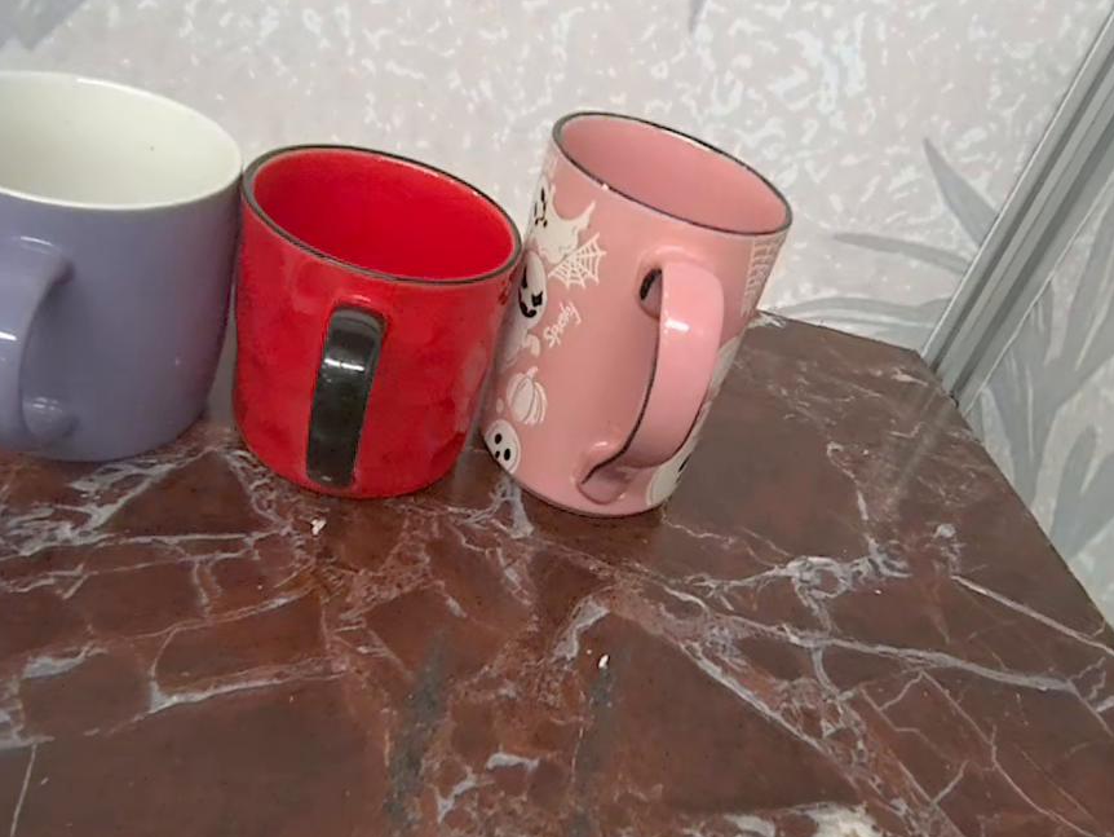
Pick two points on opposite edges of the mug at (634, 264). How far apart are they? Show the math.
True span ≈ 13.9 cm
Edge pixels: (541, 497), (687, 136)
Span in pixels = √((687 − 541)² + (497 − 136)²) = 389 px
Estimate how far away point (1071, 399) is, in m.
0.514
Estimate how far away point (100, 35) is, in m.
0.454
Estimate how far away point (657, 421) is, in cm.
25.0
